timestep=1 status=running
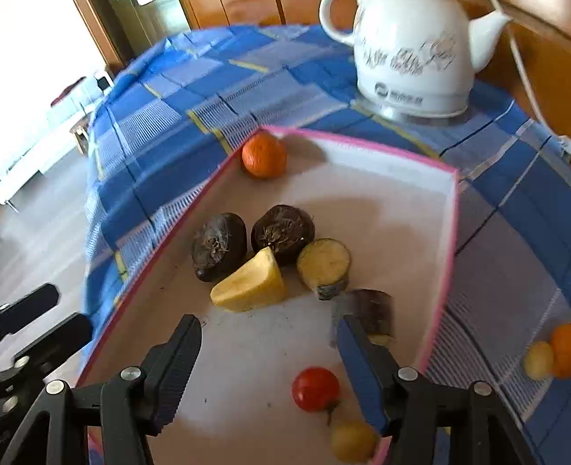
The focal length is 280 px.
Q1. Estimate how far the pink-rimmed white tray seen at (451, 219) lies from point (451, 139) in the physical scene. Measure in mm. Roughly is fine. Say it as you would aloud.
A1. One hundred forty millimetres.

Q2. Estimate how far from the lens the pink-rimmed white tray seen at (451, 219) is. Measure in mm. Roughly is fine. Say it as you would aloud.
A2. One hundred sixty-three millimetres.

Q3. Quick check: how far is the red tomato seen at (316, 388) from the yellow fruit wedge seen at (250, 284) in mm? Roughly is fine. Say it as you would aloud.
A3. Sixty-eight millimetres.

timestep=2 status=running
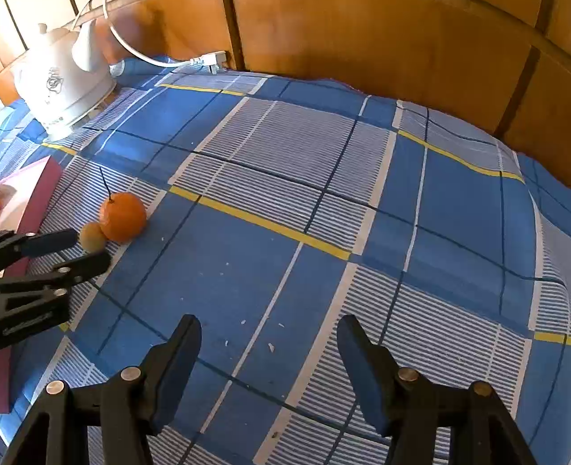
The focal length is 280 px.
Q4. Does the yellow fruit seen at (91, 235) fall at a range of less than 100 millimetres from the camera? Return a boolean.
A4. False

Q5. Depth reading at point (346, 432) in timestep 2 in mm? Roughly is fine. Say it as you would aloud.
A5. One hundred thirty millimetres.

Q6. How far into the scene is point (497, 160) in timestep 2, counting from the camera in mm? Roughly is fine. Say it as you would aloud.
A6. Two hundred twenty-nine millimetres.

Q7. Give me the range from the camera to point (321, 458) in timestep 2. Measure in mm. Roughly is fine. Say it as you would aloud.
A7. One hundred twenty-one millimetres.

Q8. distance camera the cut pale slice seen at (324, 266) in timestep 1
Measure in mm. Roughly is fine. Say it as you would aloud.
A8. One hundred sixty-one millimetres.

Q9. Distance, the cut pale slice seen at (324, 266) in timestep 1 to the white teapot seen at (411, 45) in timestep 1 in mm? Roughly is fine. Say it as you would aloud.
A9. Two hundred twenty-eight millimetres.

